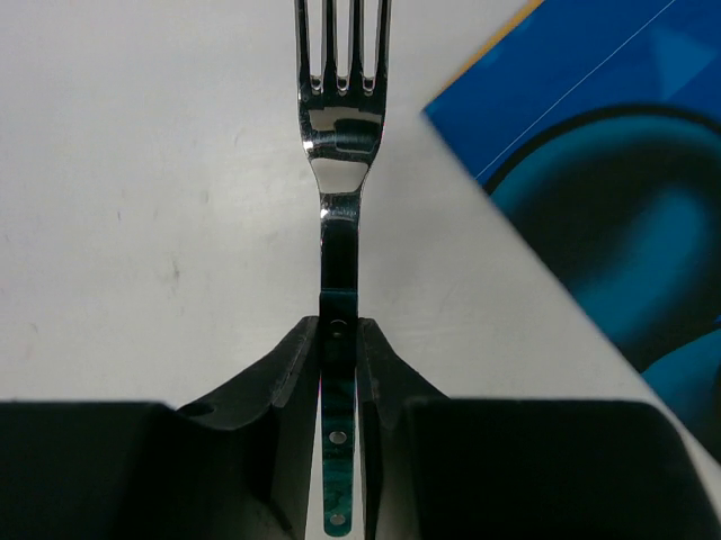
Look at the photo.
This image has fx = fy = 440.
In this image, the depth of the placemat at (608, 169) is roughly 8.9 in.
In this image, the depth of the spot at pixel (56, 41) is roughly 8.7 in.
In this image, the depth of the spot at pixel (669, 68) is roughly 8.4 in.
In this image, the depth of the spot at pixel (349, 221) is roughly 5.0 in.
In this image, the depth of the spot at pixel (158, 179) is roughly 9.2 in.
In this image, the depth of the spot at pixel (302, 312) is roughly 9.8 in.
